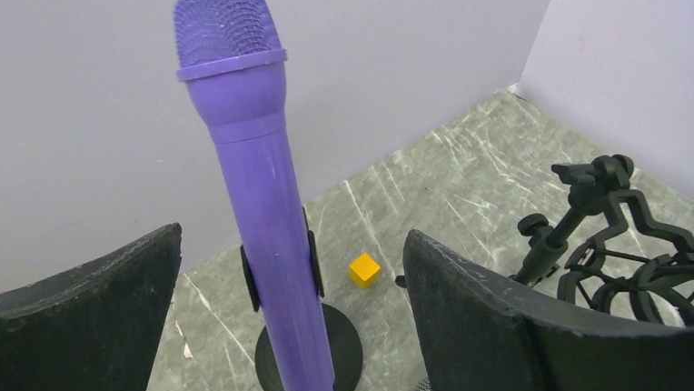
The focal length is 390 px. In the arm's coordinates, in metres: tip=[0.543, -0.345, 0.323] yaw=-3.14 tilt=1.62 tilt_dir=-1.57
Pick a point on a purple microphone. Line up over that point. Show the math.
Purple microphone: pixel (232, 56)
Going straight down, the gripper lands at: (306, 318)
Gap right in the image ≈ -0.020 m
Gap up in the image ≈ 0.051 m
Image right, in the arm's axes = (cos(yaw), sin(yaw)) = (cos(-3.14), sin(-3.14)) = (-1.000, -0.002)
Image up, in the arm's axes = (-sin(yaw), cos(yaw)) = (0.002, -1.000)
Move = gap right · image right + gap up · image up = -0.020 · (-1.000, -0.002) + 0.051 · (0.002, -1.000) = (0.020, -0.051) m
Goal = tip + move = (0.543, -0.345) + (0.020, -0.051) = (0.563, -0.396) m
Length of the move = √(0.020² + (-0.051)²) = 0.055 m
Lined up to begin with (within 0.02 m)? 0.055 ≥ 0.02, so no
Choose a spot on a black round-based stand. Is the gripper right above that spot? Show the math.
Black round-based stand: pixel (342, 332)
Going straight down, the gripper lands at: (306, 318)
Gap right in the image ≈ 0.021 m
Gap up in the image ≈ 0.075 m, ignoring height (the point only appears below the landing spot because of the viewpoint)
Image right, in the arm's axes = (cos(yaw), sin(yaw)) = (cos(-3.14), sin(-3.14)) = (-1.000, -0.002)
Image up, in the arm's axes = (-sin(yaw), cos(yaw)) = (0.002, -1.000)
Move = gap right · image right + gap up · image up = 0.021 · (-1.000, -0.002) + 0.075 · (0.002, -1.000) = (-0.021, -0.075) m
Goal = tip + move = (0.543, -0.345) + (-0.021, -0.075) = (0.522, -0.420) m
Length of the move = √((-0.021)² + (-0.075)²) = 0.078 m
Lined up (within 0.02 m)? 0.078 ≥ 0.02, so no
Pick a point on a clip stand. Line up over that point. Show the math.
Clip stand: pixel (599, 177)
Going straight down, the gripper lands at: (306, 318)
Gap right in the image ≈ 0.165 m
Gap up in the image ≈ 0.065 m
Image right, in the arm's axes = (cos(yaw), sin(yaw)) = (cos(-3.14), sin(-3.14)) = (-1.000, -0.002)
Image up, in the arm's axes = (-sin(yaw), cos(yaw)) = (0.002, -1.000)
Move = gap right · image right + gap up · image up = 0.165 · (-1.000, -0.002) + 0.065 · (0.002, -1.000) = (-0.165, -0.065) m
Goal = tip + move = (0.543, -0.345) + (-0.165, -0.065) = (0.378, -0.410) m
Length of the move = √((-0.165)² + (-0.065)²) = 0.177 m
Lined up to begin with (within 0.02 m)? 0.177 ≥ 0.02, so no
